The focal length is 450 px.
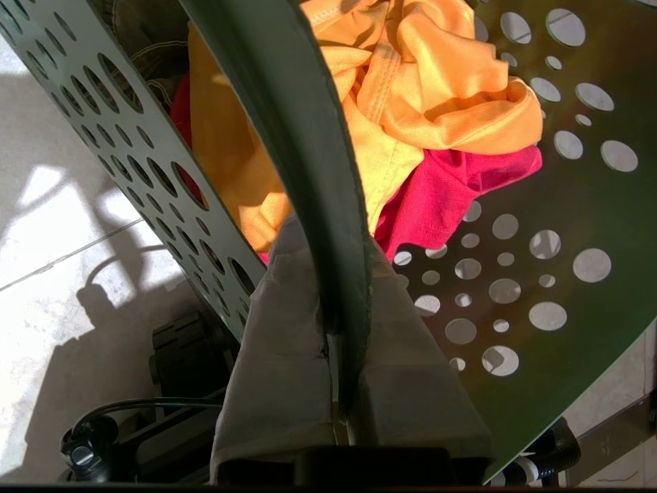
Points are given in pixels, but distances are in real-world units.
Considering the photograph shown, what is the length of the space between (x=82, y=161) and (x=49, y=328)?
0.195m

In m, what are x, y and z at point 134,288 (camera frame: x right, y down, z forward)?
(-0.231, 0.050, 0.512)

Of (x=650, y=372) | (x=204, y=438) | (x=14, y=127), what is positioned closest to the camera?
(x=204, y=438)

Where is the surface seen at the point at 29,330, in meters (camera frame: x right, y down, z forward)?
(-0.338, 0.095, 0.474)

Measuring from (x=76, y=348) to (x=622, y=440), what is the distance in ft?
3.056

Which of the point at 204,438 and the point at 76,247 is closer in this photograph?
the point at 204,438

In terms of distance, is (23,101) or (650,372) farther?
(650,372)

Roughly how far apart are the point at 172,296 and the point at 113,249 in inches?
3.55

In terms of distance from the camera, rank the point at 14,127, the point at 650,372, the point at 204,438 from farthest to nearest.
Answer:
the point at 650,372 > the point at 14,127 > the point at 204,438

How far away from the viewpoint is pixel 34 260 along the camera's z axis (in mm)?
456

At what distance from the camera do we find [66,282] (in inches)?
18.80

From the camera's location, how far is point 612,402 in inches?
32.19

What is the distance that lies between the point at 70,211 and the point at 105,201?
3.7 cm

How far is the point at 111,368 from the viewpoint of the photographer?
527 millimetres

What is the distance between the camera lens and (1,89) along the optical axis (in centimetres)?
40.3

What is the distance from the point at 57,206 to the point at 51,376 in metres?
0.205

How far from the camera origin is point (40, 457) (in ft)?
1.694

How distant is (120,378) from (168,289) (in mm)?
129

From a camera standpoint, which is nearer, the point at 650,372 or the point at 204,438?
the point at 204,438

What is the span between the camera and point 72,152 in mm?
446

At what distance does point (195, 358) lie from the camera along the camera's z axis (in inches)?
16.68

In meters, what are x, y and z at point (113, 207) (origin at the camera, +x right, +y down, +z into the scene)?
(-0.240, -0.043, 0.480)

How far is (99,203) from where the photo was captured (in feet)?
1.547
